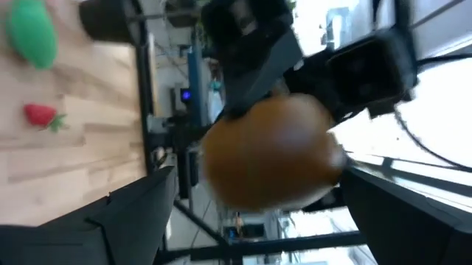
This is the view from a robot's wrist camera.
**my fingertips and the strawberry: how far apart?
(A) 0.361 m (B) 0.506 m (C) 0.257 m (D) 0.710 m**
A

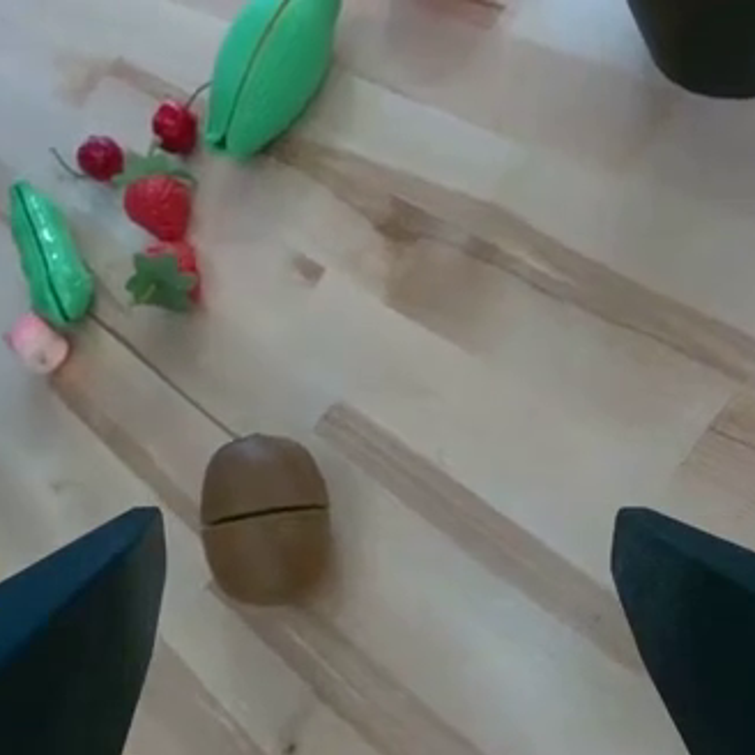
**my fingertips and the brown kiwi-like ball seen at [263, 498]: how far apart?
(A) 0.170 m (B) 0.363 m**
A

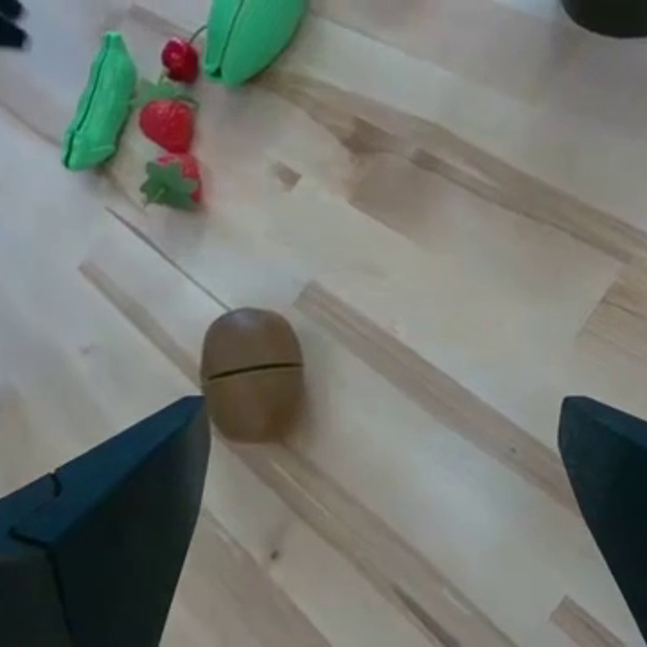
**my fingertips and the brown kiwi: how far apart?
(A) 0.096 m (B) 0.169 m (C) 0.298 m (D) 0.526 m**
B

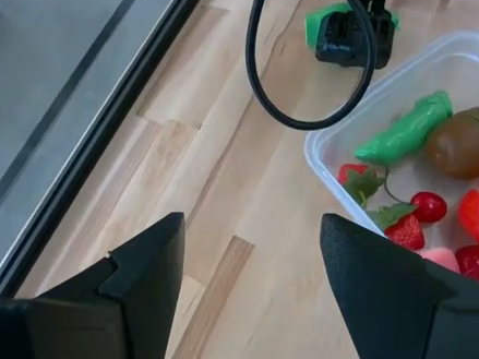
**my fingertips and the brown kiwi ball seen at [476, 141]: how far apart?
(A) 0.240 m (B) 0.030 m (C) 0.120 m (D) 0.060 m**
A

